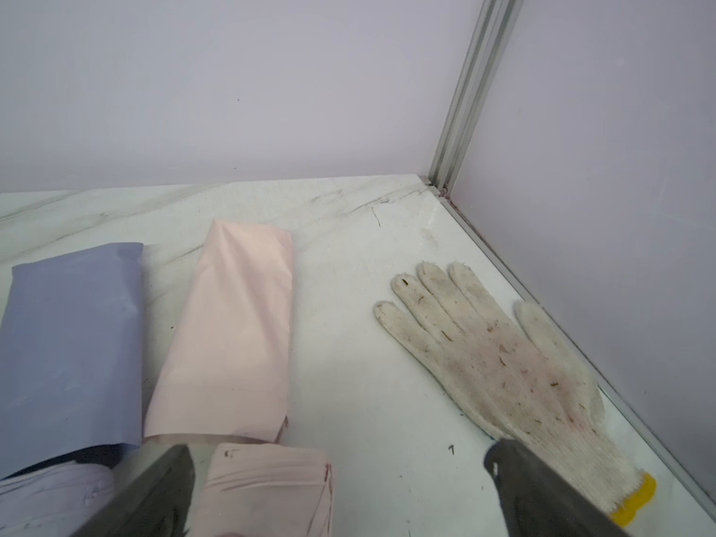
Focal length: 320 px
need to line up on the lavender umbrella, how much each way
Left: 13.4 centimeters / down: 4.7 centimeters
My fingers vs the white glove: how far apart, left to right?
Right: 13.5 centimeters
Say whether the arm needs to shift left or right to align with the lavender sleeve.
Left
